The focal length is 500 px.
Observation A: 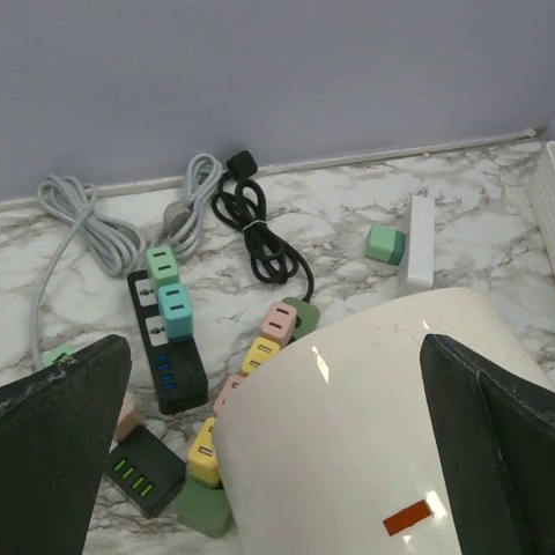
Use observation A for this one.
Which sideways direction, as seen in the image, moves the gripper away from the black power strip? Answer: right
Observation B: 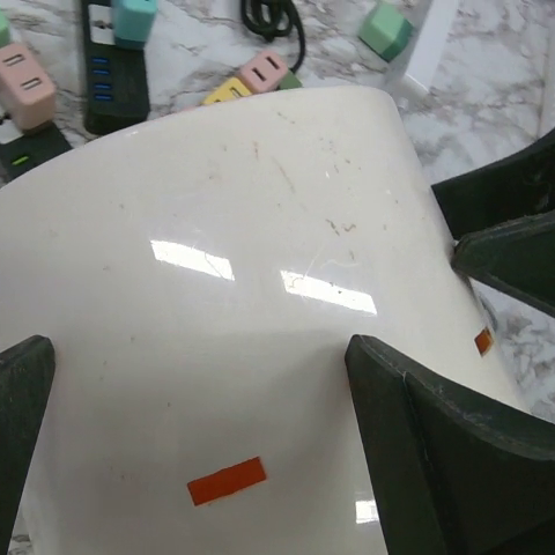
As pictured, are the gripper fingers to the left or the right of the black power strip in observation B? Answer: right
